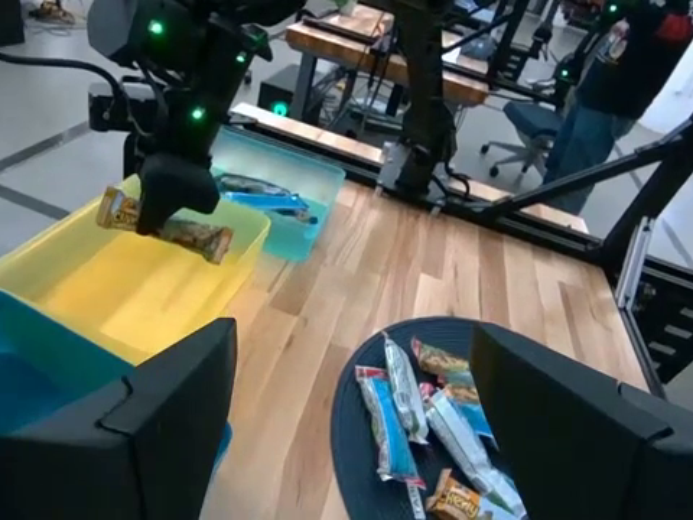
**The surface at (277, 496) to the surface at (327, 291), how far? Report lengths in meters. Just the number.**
0.27

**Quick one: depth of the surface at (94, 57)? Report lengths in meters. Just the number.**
3.18

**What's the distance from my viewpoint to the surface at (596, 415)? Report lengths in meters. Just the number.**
0.07

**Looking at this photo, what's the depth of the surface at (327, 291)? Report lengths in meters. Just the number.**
0.60

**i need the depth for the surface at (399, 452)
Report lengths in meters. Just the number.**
0.41

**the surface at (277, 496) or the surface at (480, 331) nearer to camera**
surface at (480, 331)

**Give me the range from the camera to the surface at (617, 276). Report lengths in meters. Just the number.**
0.81

